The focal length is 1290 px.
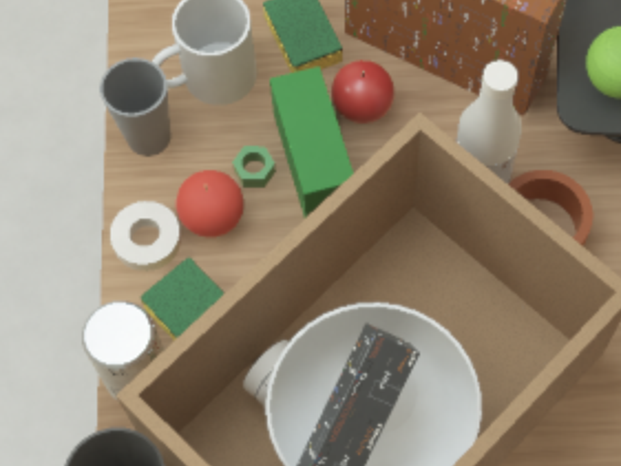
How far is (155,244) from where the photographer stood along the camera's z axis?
4.323 ft

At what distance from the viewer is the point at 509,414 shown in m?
1.076

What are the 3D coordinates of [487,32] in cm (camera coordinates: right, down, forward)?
(17.7, -20.1, 128.7)

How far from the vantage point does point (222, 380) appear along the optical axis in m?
1.246

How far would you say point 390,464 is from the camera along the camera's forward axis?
1171 mm

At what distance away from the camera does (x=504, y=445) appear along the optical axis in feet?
3.736

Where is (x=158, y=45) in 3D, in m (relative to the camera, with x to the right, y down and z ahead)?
(-0.168, -0.207, 1.438)

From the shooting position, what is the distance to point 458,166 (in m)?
1.185

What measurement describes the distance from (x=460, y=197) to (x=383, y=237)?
126 mm

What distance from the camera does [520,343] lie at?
1277mm

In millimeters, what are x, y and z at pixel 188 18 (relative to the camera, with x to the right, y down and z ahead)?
(-127, -225, 1369)

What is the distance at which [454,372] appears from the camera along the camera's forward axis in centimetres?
114.4

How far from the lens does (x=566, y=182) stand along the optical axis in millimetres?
1299
